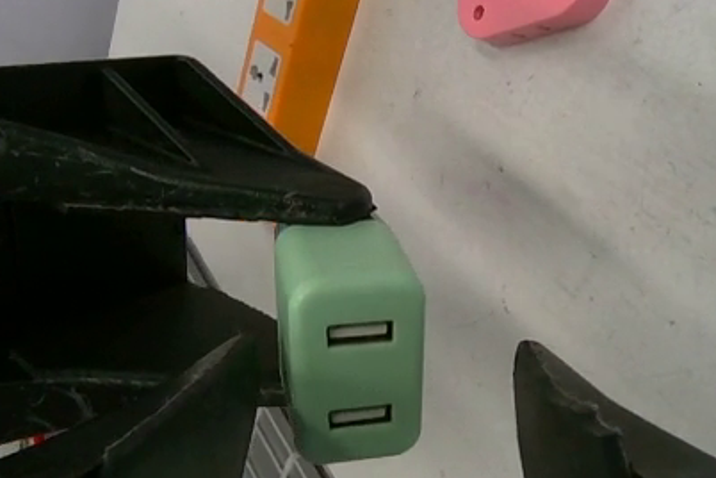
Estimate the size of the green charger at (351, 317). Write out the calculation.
Actual size ≈ 4.8 cm
Edge pixels: (347, 224), (358, 458)
Size in pixels = √((358 − 347)² + (458 − 224)²) = 234 px
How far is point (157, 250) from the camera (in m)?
0.210
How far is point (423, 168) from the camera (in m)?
0.328
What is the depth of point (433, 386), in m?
0.325
